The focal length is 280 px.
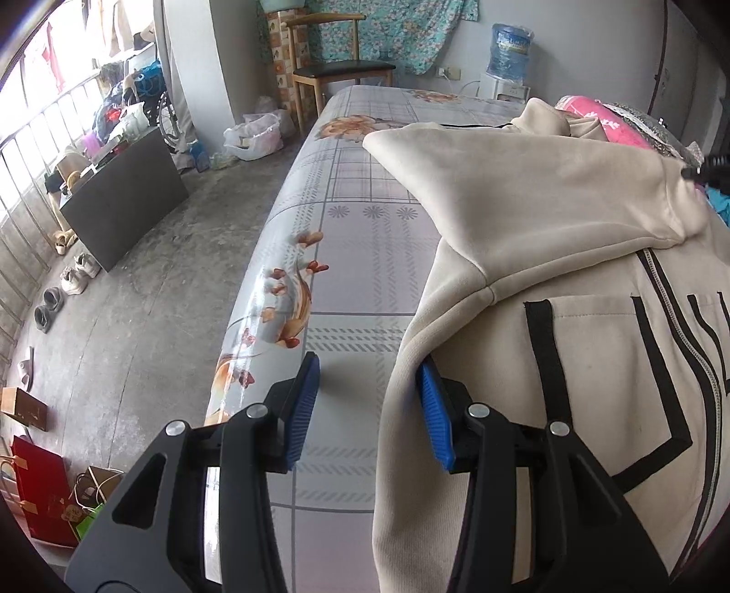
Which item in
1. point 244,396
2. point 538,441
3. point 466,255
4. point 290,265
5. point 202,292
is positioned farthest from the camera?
point 202,292

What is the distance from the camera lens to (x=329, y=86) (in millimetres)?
1445

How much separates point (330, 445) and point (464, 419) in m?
0.06

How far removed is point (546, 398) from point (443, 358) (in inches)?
2.24

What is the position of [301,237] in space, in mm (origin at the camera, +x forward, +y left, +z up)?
(183, 44, 36)

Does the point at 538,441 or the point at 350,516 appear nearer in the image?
the point at 538,441

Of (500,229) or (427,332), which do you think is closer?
(427,332)

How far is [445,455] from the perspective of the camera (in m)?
0.07

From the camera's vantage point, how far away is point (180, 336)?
0.68 metres

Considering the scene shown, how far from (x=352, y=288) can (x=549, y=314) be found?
0.368ft

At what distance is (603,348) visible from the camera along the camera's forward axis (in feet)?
0.38

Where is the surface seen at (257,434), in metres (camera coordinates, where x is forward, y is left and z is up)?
(0.068, 0.031, -0.041)

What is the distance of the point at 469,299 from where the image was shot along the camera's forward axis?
5.16 inches

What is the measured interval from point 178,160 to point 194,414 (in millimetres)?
1414

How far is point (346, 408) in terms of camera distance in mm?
116

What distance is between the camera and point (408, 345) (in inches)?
4.59

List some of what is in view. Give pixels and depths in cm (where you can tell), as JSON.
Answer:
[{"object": "hoodie", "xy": [570, 365], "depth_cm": 11.5}, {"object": "dark cabinet", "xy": [123, 201]}, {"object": "wooden chair", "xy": [338, 59]}, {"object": "bed", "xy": [365, 227], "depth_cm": 18.5}, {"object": "water dispenser", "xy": [510, 55]}]

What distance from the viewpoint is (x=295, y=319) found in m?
0.14
